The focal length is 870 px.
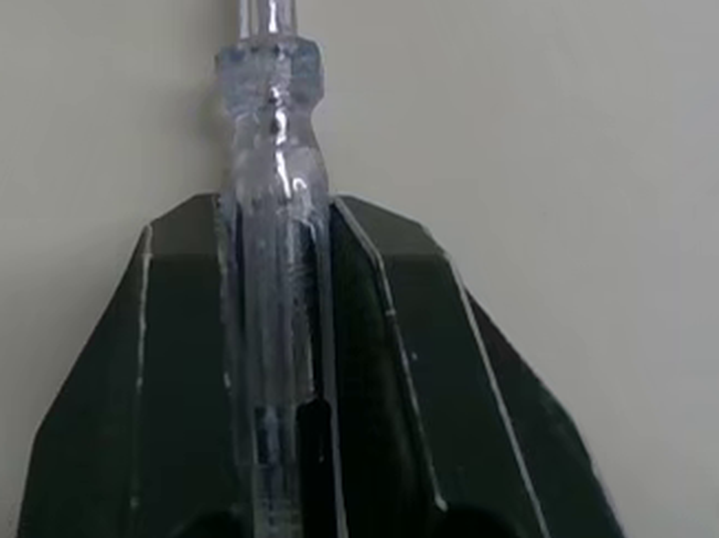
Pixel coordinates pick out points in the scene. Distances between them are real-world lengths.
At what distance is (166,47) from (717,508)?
8.8 cm

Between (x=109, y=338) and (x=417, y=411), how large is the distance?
0.025m

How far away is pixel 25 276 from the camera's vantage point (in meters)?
0.102

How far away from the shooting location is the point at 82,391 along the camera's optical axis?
0.065 metres

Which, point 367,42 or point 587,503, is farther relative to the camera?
point 367,42

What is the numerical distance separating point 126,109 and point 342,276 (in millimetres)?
41

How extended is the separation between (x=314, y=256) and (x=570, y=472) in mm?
38

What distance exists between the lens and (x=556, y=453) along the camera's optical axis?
0.064 metres

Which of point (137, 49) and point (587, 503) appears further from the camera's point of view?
point (137, 49)

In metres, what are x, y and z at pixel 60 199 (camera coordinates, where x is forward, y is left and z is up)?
(0.105, 0.038, 0.009)

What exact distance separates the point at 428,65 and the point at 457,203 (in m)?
0.019

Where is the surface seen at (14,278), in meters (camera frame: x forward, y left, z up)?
(0.102, 0.042, -0.001)

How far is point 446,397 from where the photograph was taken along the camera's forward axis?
0.212 ft

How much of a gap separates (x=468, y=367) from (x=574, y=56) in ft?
0.210

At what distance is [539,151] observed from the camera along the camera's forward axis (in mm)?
113

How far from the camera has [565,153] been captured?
0.372ft

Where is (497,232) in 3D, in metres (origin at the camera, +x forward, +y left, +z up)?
(0.110, -0.017, 0.005)

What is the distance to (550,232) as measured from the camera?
11.1 centimetres

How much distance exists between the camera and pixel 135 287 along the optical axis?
0.072m

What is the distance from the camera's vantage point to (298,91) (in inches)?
3.95
